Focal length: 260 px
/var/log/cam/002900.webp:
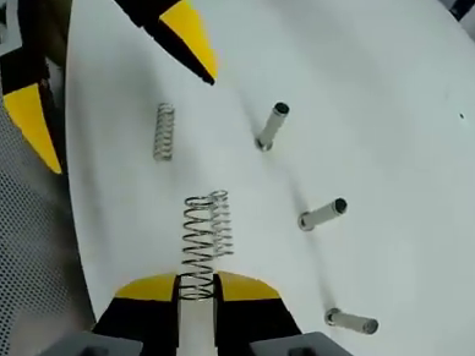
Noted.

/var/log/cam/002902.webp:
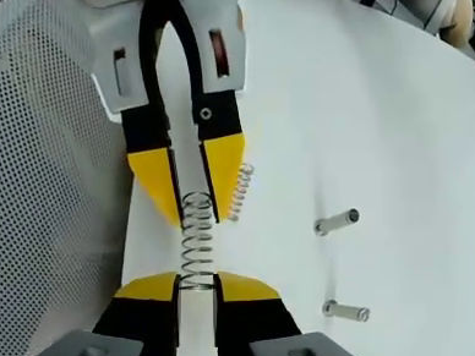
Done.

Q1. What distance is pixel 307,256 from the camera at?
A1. Roughly 9.1 inches

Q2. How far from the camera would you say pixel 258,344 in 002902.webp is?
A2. Roughly 2.3 inches

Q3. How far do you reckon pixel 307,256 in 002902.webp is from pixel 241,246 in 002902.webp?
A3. Roughly 2.5 inches

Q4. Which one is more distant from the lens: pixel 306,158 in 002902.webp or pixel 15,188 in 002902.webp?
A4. Pixel 306,158 in 002902.webp

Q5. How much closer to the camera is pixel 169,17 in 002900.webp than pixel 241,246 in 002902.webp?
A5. 4.5 inches

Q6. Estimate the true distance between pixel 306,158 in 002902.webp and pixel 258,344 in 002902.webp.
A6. Roughly 8.9 inches

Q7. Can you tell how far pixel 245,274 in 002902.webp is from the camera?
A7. Roughly 8.5 inches

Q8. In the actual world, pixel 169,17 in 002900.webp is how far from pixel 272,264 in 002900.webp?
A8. Roughly 7.4 inches

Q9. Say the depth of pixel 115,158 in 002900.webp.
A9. Roughly 8.3 inches

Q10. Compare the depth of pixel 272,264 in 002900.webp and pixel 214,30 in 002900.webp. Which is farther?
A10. Pixel 214,30 in 002900.webp

